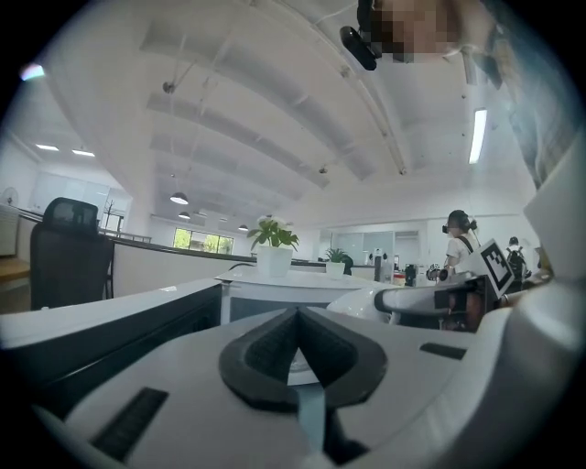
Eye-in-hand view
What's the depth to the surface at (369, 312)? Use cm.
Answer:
15.4 centimetres
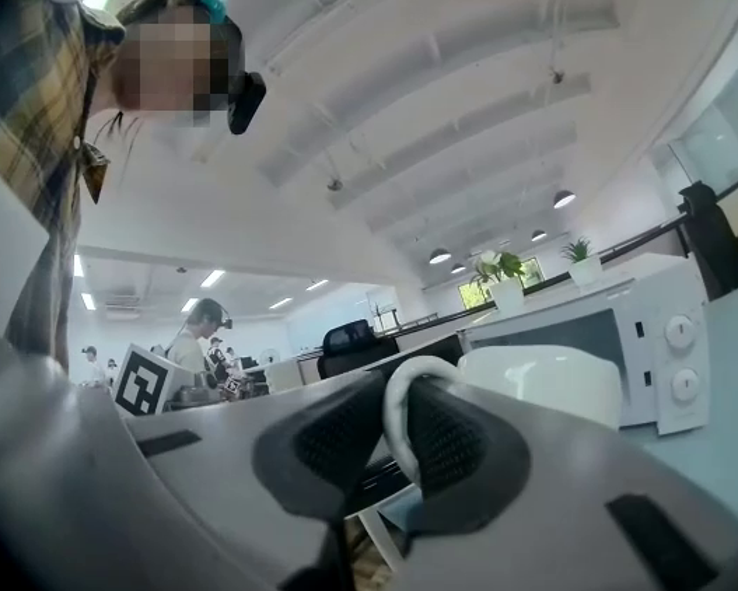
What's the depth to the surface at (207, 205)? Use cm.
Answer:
216.0 centimetres
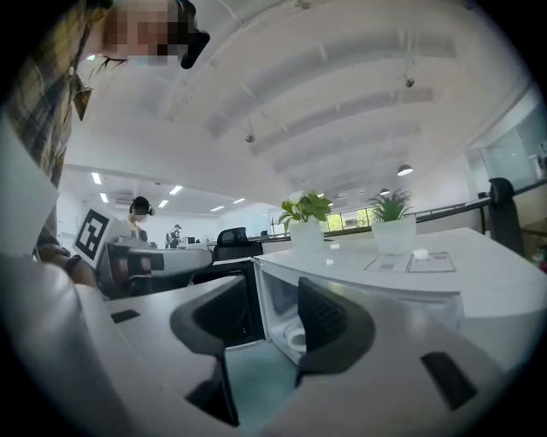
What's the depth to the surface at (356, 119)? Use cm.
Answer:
251.0 centimetres
